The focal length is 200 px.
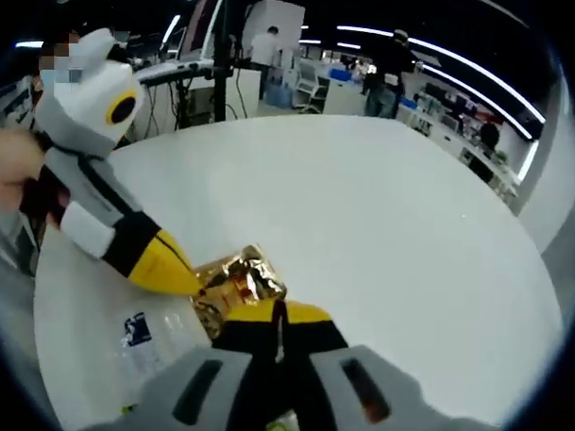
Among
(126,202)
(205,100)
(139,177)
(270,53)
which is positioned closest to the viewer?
(126,202)

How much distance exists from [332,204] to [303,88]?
3285 mm

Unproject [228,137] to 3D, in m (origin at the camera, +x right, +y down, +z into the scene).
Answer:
(-0.102, -0.135, 0.312)

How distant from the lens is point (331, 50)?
334.3 cm

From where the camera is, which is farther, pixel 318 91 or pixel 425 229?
pixel 318 91

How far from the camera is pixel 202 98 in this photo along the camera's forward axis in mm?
1599

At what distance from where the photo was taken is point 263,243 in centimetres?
16.7

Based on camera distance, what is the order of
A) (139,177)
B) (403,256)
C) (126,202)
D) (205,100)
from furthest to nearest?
(205,100)
(139,177)
(403,256)
(126,202)

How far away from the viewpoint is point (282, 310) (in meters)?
0.102

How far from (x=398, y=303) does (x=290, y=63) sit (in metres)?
3.837

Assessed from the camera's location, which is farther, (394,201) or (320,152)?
(320,152)

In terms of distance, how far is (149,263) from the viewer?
85 millimetres

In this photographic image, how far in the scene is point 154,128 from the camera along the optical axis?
129.4 cm

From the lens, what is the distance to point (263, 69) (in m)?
3.029

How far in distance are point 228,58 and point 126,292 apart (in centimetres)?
51.5

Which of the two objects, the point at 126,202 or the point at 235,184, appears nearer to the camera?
the point at 126,202

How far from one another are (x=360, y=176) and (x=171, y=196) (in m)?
0.251

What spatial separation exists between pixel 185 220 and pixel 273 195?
0.096 metres

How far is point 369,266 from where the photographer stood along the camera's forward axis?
6.43 inches

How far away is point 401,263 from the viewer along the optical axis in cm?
16.9

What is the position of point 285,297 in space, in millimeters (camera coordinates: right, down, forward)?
(-1, 59, 134)

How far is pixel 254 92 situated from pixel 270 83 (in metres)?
1.758

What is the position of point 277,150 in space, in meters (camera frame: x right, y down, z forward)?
(-0.016, -0.100, 0.294)
